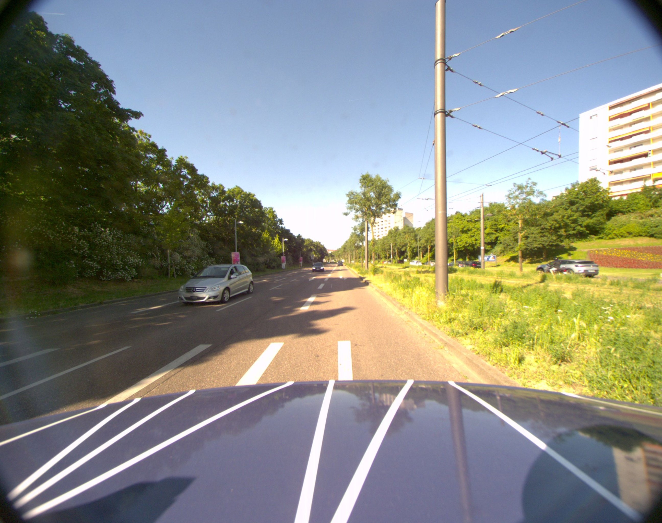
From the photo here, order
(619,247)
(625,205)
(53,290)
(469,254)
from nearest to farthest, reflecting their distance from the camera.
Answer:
(53,290)
(619,247)
(625,205)
(469,254)

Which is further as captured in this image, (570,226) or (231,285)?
(570,226)

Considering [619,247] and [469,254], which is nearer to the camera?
[619,247]

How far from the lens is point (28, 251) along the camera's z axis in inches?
456

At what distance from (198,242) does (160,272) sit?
5615mm

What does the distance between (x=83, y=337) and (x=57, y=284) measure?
9.41m

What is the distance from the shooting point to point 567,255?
34.1 metres

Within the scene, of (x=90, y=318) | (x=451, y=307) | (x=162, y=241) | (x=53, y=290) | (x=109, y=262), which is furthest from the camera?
(x=162, y=241)

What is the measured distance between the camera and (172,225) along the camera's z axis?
1792cm

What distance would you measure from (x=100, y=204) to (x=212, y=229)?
16.6 m

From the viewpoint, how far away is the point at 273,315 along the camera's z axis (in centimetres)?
762

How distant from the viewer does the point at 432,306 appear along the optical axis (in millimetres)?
6388

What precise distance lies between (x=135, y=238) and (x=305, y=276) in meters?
15.5

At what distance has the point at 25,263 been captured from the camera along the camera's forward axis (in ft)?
38.2

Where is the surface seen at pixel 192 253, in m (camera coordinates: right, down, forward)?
(-13.96, -1.07, 23.20)

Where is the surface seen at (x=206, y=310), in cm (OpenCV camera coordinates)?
(-476, 174, 879)

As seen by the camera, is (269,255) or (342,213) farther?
(269,255)

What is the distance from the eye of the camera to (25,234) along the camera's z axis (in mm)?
11920

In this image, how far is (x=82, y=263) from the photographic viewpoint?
13.3 metres

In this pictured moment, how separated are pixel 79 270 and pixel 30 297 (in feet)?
12.3

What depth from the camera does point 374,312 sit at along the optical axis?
7.48m

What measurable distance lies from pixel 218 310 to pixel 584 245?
5043 centimetres

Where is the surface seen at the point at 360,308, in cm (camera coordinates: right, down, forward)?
(99, 157, 815)
